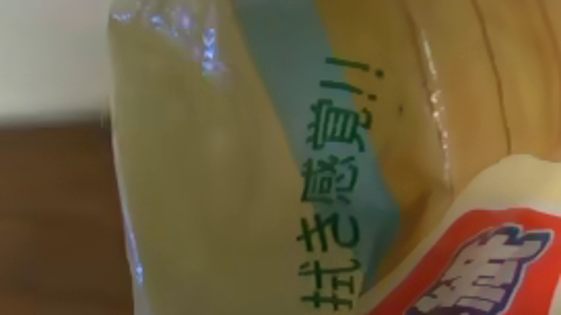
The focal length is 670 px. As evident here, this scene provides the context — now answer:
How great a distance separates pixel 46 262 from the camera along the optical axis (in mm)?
345

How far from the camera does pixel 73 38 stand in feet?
1.062

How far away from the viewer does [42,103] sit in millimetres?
369

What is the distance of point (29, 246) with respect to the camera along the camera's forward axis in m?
0.345

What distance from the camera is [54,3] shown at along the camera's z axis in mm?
297

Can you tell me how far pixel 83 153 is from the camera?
0.377 meters

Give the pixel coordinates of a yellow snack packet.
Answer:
[442,173]

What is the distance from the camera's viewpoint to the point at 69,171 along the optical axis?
370mm
